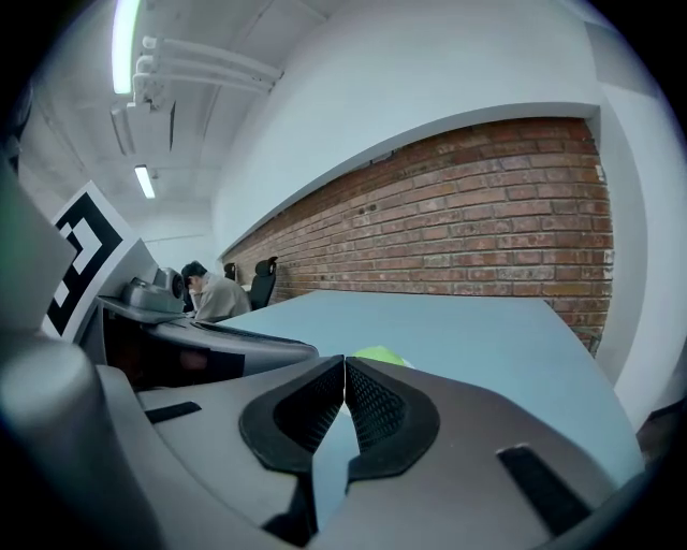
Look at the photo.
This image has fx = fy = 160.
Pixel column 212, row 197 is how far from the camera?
About 3.024 metres.

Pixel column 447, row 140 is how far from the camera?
About 0.478 metres.

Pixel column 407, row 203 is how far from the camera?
About 0.653 metres.

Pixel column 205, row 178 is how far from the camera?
About 2.382 metres.

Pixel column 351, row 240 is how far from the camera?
About 0.885 metres.

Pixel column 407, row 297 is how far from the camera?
About 0.686 metres.

